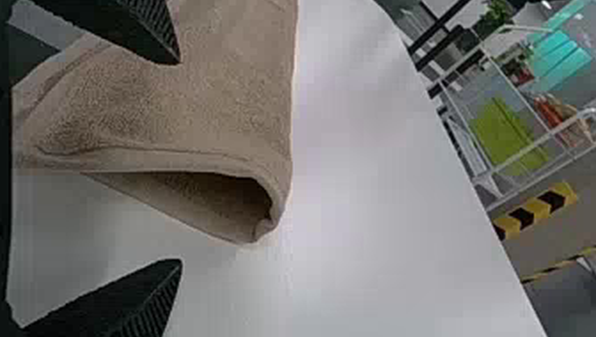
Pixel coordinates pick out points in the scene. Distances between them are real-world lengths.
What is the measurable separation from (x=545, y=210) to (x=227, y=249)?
2.30m

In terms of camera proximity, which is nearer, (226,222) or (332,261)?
(226,222)

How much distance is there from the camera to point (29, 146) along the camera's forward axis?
18.9cm

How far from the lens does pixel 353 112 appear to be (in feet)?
1.65

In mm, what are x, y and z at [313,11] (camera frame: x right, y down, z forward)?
(27, -268, 650)

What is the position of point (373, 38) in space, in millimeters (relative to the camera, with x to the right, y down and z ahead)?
(169, -291, 840)

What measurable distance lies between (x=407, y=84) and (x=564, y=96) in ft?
6.59

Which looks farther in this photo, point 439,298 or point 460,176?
point 460,176

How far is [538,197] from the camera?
2.05m

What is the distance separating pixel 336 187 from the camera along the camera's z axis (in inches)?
14.33

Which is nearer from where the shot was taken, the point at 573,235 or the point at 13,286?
the point at 13,286

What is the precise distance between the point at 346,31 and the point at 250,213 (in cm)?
56.3

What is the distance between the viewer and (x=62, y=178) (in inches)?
7.96

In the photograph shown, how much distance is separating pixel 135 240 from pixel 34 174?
0.182 ft

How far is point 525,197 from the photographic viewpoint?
6.782 feet

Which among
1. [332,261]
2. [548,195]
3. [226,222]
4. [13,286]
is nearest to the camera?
[13,286]

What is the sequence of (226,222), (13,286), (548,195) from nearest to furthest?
(13,286) → (226,222) → (548,195)

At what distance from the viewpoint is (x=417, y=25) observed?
305.83 inches

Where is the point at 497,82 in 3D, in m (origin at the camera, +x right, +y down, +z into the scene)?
(1.054, -0.454, 1.927)

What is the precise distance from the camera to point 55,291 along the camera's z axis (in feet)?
0.56

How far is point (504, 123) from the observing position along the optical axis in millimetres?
1659

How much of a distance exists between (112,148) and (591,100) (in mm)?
2608

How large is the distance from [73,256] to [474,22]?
418.54 inches
